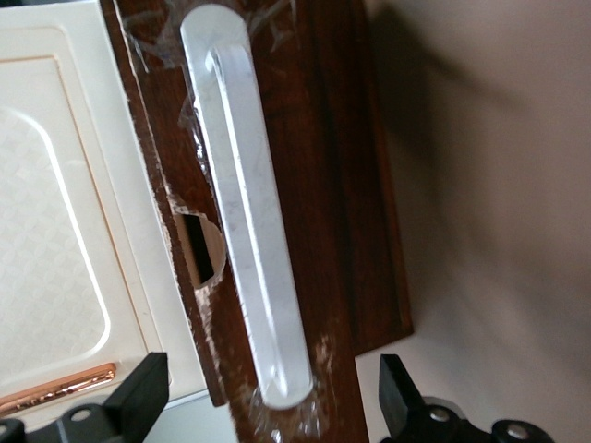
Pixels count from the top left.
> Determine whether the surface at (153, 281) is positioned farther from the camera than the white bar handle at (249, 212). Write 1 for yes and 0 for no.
1
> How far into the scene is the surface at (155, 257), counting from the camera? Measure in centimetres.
about 30.0 cm
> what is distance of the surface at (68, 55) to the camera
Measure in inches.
about 10.3 in
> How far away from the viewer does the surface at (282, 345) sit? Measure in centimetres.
about 18.6 cm
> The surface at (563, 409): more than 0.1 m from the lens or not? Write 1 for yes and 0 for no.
1
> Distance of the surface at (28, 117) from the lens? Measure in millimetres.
about 262 mm
